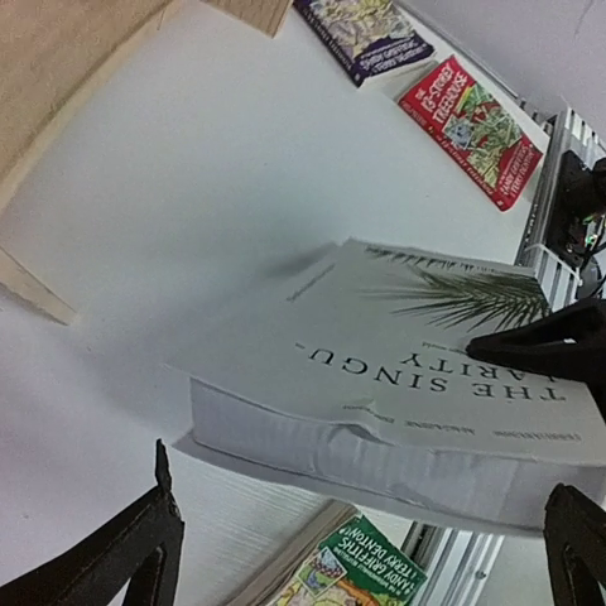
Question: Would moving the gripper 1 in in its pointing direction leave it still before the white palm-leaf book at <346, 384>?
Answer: yep

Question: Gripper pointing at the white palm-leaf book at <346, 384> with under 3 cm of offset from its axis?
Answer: yep

